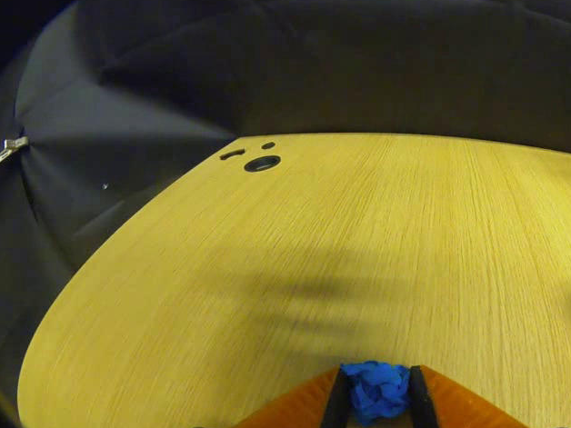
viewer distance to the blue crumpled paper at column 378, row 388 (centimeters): 10.7
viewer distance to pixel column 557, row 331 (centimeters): 10.7
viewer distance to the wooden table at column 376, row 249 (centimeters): 21.6
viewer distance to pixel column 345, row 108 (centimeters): 39.4
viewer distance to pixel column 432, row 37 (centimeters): 25.4
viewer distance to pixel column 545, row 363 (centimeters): 9.4
